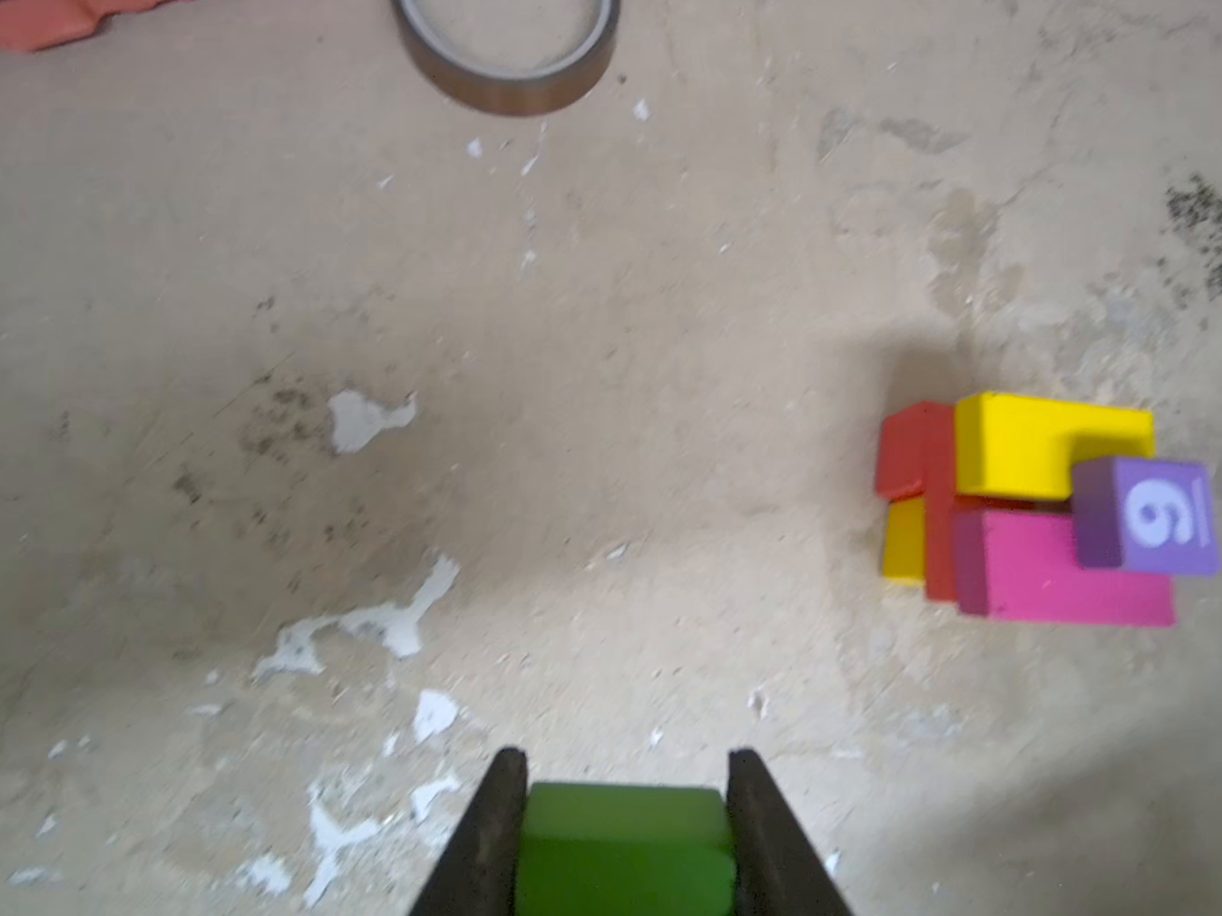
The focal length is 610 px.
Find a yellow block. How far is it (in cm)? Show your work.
Pixel: (1024, 439)
Opposite edges: (1048, 500), (1056, 401)
Span in pixels = √((1056 − 1048)² + (500 − 401)²) = 99 px
Actual span ≈ 2.8 cm
Distance from the camera = focal length × actual span / span in pixels = 610 × 2.8 / 99 = 17.3 cm
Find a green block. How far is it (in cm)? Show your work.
Pixel: (625, 873)
Opposite edges: (515, 887), (733, 891)
Span in pixels = √((733 − 515)² + (891 − 887)²) = 218 px
Actual span ≈ 2.6 cm
Distance from the camera = focal length × actual span / span in pixels = 610 × 2.6 / 218 = 7.3 cm
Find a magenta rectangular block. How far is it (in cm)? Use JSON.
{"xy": [1019, 575], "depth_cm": 17.5}
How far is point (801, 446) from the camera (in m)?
0.24
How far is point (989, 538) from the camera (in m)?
0.18
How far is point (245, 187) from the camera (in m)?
0.23
